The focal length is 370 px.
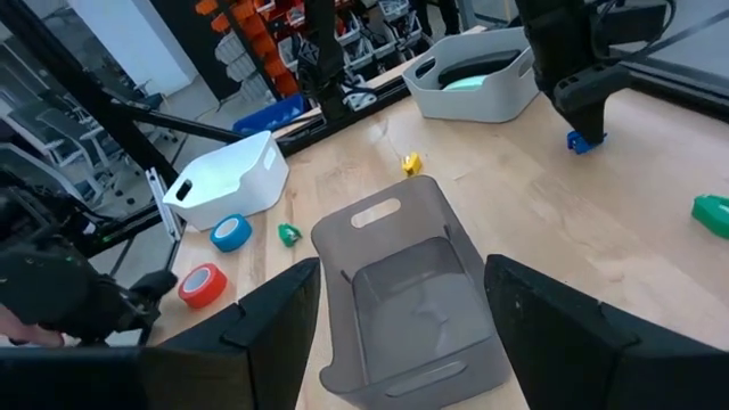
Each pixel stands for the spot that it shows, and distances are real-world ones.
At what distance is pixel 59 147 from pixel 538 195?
14.179 feet

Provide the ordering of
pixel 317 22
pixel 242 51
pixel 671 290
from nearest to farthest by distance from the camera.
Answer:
pixel 671 290, pixel 317 22, pixel 242 51

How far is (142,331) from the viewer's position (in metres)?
0.515

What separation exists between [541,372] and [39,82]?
509.2 centimetres

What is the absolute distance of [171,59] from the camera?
4.575m

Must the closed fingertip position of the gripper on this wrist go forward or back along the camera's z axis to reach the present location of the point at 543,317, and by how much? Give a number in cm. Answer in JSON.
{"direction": "back", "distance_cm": 3.3}

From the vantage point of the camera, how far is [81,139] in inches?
135.69

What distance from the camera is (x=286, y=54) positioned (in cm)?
248.3

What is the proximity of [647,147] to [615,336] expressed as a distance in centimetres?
42.6

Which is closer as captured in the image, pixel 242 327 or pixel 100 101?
pixel 242 327

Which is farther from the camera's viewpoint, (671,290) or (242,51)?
(242,51)

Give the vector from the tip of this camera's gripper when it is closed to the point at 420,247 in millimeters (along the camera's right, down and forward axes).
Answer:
(51, 27, 306)

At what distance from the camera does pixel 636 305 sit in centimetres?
28.1

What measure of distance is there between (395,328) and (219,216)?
1.349 ft

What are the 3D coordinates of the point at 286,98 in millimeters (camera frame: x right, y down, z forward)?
(-537, -734, 2489)

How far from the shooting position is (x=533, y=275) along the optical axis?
0.296 ft

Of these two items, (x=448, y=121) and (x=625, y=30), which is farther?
(x=448, y=121)

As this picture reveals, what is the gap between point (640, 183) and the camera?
0.358m

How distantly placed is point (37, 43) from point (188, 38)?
13.739 feet

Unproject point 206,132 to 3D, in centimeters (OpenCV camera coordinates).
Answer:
(-30.3, -14.2, 70.0)

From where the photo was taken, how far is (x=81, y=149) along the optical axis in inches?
136.02

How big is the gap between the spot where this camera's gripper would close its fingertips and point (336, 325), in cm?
25.2

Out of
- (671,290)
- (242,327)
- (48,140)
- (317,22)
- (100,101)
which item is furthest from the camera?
(48,140)

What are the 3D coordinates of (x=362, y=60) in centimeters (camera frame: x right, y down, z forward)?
(-1.9, -87.1, 219.4)

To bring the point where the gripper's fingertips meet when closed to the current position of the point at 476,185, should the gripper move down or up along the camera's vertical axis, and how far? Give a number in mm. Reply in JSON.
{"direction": "up", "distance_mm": 46}

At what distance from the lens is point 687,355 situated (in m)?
0.047

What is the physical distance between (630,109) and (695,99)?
6.0cm
